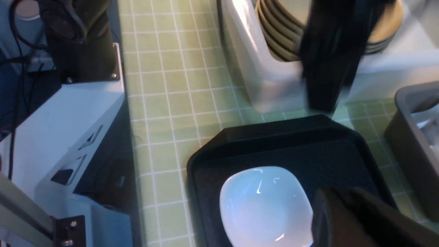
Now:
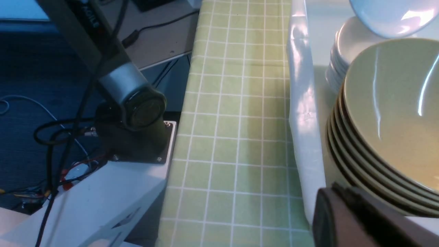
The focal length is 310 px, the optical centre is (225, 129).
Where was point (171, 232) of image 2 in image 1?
[144, 128]
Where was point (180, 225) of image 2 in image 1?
[151, 122]
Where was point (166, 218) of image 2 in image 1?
[136, 120]
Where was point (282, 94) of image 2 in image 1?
[208, 11]
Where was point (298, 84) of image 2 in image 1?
out of view
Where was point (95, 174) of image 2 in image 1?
[52, 98]
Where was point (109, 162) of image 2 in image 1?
[63, 85]
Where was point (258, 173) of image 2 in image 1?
[204, 74]
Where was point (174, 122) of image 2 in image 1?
[117, 45]
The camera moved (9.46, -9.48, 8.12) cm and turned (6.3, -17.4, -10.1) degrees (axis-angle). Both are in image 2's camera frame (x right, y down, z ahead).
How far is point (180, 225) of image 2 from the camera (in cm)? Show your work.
In image 1: (151, 122)
Lens distortion: small
With the camera's turn undone = (151, 122) rotated by (-6.3, 17.4, 10.1) degrees = (245, 152)
Parallax in y = 152 - 225 = -73 px
Pixels from centre = 152 - 129 = 23 px
Depth = (focal length · move down - pixels from centre · move ahead) / parallax = (310 · (-9.48) - 23 · 8.12) / (-73) = (-2938.8 - 186.76) / (-73) = -3125.56 / (-73) = 42.8 cm
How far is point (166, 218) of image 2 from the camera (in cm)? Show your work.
In image 1: (136, 120)
Lens distortion: small
With the camera's turn undone = (136, 120) rotated by (-6.3, 17.4, 10.1) degrees = (232, 147)
Parallax in y = 147 - 218 = -71 px
Pixels from centre = 147 - 129 = 18 px
Depth = (focal length · move down - pixels from centre · move ahead) / parallax = (310 · (-9.48) - 18 · 8.12) / (-71) = (-2938.8 - 146.16) / (-71) = -3084.96 / (-71) = 43.5 cm
